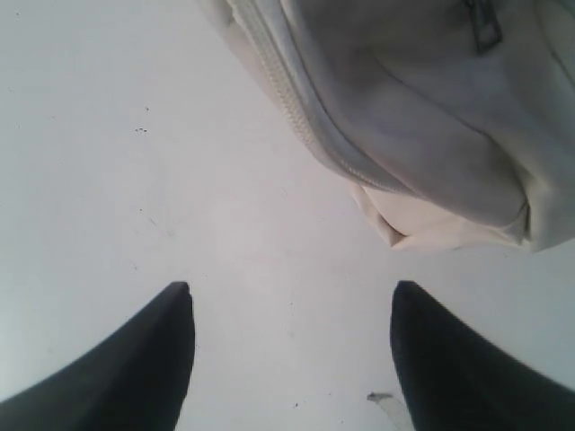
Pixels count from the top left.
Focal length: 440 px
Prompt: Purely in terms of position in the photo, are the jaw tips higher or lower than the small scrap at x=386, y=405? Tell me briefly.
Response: In the photo, the jaw tips appear higher than the small scrap at x=386, y=405.

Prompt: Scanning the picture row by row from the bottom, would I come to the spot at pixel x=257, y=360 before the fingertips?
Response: Yes.

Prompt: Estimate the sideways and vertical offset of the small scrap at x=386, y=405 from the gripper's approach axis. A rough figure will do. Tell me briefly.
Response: Go 6 centimetres to the right and 15 centimetres down.

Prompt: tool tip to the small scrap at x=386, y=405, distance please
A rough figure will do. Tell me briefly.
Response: It measures 19 centimetres.

